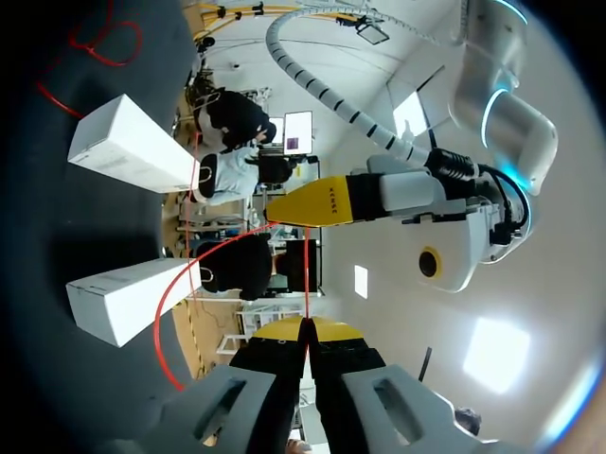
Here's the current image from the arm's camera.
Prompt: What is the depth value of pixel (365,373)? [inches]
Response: Maybe 2.0 in.

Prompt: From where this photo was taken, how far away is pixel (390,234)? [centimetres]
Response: That's 273.5 cm.

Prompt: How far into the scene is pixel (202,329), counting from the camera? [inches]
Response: Somewhere near 81.0 in.

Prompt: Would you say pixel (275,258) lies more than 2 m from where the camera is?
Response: no

